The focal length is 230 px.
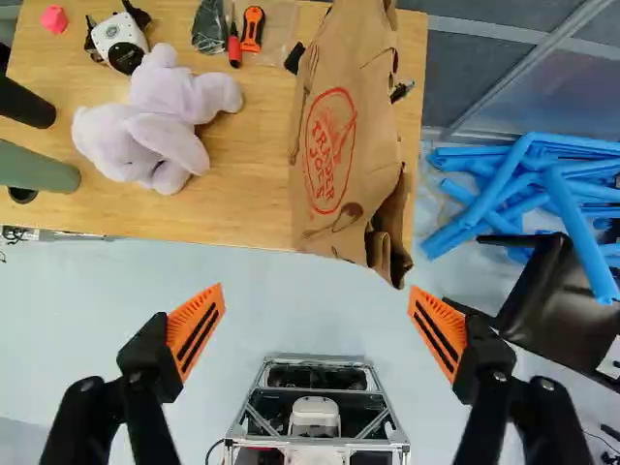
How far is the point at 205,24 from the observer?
1.711 feet

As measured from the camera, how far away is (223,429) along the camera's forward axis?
1200 millimetres

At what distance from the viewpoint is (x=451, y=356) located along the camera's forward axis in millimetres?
123

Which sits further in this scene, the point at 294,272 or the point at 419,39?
the point at 294,272

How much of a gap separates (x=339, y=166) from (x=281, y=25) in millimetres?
468

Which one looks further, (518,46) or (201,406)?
(201,406)

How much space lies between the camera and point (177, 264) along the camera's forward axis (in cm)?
121.8

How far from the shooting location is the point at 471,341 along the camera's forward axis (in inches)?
4.61

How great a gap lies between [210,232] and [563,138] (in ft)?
5.320

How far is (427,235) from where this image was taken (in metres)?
1.263

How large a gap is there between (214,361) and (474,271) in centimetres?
148.9

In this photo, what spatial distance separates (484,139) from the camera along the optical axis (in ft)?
3.889

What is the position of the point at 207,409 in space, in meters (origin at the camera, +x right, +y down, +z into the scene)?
(-0.601, 0.906, 1.209)

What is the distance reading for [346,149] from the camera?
0.310m

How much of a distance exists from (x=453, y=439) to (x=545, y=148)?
1602 millimetres

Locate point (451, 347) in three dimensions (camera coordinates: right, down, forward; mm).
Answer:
(72, 58, 124)

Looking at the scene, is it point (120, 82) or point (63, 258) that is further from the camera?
point (63, 258)
